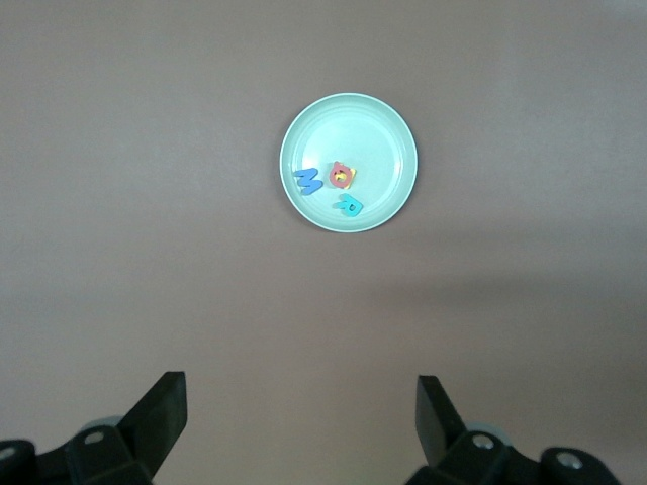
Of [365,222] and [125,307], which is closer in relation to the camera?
[365,222]

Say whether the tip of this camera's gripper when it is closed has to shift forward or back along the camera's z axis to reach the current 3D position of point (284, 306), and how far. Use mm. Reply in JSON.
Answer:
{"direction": "forward", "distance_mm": 462}

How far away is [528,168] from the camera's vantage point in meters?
0.588

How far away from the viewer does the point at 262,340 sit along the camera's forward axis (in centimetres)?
63.4

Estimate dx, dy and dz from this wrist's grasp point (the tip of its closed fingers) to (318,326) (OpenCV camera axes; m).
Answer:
(-0.002, 0.066, 0.465)

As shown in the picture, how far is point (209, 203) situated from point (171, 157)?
0.091 m

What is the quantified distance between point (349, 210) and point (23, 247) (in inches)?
20.52

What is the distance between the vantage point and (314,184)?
587mm

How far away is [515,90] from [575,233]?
238 mm

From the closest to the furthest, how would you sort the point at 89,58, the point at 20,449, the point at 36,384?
1. the point at 20,449
2. the point at 89,58
3. the point at 36,384

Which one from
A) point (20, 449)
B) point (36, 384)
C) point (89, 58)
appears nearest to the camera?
point (20, 449)

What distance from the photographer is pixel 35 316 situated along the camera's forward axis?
2.085 feet

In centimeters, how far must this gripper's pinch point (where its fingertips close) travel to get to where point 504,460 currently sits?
8.6

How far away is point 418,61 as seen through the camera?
0.570 m

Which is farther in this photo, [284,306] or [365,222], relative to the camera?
[284,306]

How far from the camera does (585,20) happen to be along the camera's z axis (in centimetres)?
55.8

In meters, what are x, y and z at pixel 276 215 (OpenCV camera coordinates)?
(-0.077, -0.048, 0.606)

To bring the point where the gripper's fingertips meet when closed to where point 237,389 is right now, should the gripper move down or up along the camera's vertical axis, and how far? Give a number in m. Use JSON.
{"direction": "down", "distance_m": 0.174}

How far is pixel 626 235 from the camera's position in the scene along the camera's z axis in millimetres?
601

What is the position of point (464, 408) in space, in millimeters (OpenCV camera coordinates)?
(228, 268, 645)

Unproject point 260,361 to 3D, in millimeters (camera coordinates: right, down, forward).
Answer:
(-108, 187, 640)

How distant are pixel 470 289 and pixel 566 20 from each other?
0.414 metres

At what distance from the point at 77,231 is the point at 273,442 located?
0.469 m

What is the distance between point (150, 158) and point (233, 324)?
290mm

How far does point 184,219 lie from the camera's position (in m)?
0.609

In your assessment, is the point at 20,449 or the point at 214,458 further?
the point at 214,458

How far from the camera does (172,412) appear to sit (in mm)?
137
